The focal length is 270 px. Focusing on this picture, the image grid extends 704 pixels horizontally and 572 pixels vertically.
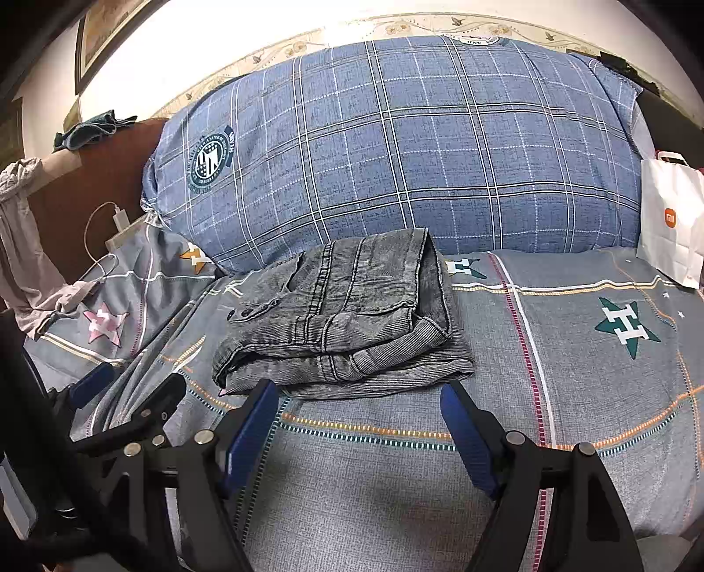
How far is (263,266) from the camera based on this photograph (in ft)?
1.805

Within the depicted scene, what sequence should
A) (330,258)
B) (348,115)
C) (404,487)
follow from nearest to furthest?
(404,487) < (330,258) < (348,115)

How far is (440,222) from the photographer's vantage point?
1.453 ft

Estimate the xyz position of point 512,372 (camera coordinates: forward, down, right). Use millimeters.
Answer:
(211, 60, 140)

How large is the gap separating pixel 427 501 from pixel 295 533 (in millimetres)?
96

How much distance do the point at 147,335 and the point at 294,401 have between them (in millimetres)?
351

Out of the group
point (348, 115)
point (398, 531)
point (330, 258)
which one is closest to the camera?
point (398, 531)

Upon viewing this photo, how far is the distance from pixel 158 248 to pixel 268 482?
21.78 inches

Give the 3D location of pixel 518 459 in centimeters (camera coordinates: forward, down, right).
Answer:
(6.1, 4.6, 4.8)

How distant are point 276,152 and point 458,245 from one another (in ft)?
1.286

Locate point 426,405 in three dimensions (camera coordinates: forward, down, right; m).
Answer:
(0.209, 0.083, 0.057)

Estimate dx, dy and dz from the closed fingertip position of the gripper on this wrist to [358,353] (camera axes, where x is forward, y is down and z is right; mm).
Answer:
(82, 1, -1)

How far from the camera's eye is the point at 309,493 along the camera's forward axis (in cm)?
16.3

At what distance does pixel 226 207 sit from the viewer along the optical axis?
19.85 inches

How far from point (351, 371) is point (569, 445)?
193mm

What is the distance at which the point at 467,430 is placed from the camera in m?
0.086

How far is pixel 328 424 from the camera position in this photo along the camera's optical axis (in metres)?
0.212

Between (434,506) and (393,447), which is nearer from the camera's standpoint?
(434,506)

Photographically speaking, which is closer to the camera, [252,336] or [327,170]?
[252,336]

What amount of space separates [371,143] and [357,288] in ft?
1.012

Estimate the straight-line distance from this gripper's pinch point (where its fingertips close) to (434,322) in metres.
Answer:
0.089

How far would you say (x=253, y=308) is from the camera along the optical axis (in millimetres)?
275

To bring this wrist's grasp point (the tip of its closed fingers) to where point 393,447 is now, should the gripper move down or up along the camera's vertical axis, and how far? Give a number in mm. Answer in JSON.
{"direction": "down", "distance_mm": 71}

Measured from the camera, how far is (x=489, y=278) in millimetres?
333

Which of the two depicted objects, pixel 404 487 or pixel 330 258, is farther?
pixel 330 258

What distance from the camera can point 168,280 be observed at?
464 millimetres

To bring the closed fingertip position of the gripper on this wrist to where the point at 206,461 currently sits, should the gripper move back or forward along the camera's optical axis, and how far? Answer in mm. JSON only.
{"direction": "back", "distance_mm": 68}
